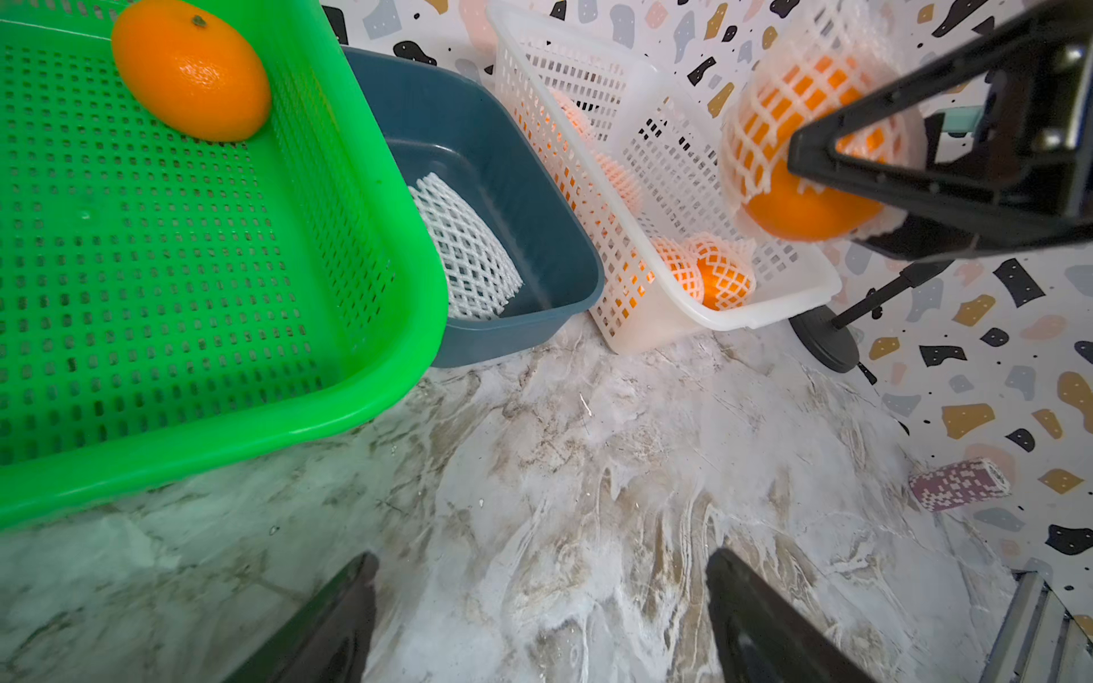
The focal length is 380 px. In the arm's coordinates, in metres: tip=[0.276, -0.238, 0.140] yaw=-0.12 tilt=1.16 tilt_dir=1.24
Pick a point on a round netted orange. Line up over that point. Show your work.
Round netted orange: pixel (800, 195)
Where the gripper would land: (429, 615)
Error right in the picture ≈ 0.099 m
Error up in the picture ≈ 0.138 m
Picture right, in the arm's axes = (cos(yaw), sin(yaw)) = (cos(-0.12), sin(-0.12)) = (0.993, -0.120)
Picture up, in the arm's axes = (-sin(yaw), cos(yaw)) = (0.120, 0.993)
Move = error right × picture right + error up × picture up = 0.099 × (0.993, -0.120) + 0.138 × (0.120, 0.993) = (0.115, 0.125) m
Target = tip + move = (0.276, -0.238) + (0.115, 0.125) = (0.391, -0.113) m
Length of the move = √(0.115² + 0.125²) = 0.170 m
Lined up already (within 0.02 m)? 0.170 ≥ 0.02, so no
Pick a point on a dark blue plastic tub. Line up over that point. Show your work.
Dark blue plastic tub: pixel (531, 177)
Where the gripper would land: (429, 615)
Error right in the picture ≈ 0.021 m
Error up in the picture ≈ 0.279 m
Picture right, in the arm's axes = (cos(yaw), sin(yaw)) = (cos(-0.12), sin(-0.12)) = (0.993, -0.120)
Picture up, in the arm's axes = (-sin(yaw), cos(yaw)) = (0.120, 0.993)
Move = error right × picture right + error up × picture up = 0.021 × (0.993, -0.120) + 0.279 × (0.120, 0.993) = (0.054, 0.275) m
Target = tip + move = (0.276, -0.238) + (0.054, 0.275) = (0.330, 0.037) m
Length of the move = √(0.054² + 0.275²) = 0.280 m
Lined up already (within 0.02 m)? 0.280 ≥ 0.02, so no
